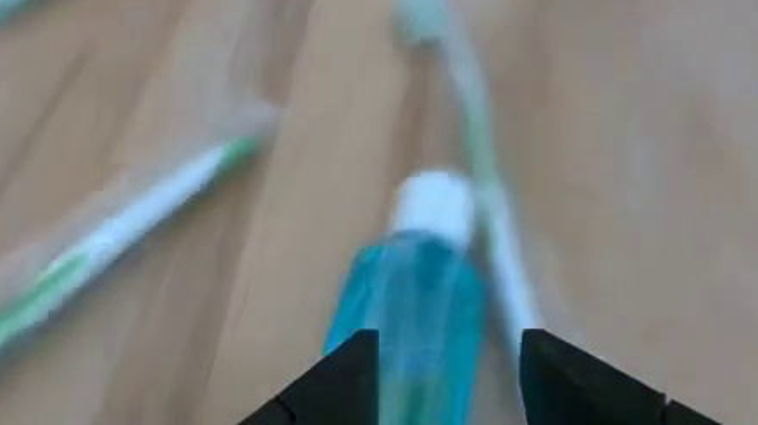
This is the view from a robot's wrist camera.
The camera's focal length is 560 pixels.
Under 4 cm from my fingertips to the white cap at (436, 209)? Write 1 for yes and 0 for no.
0
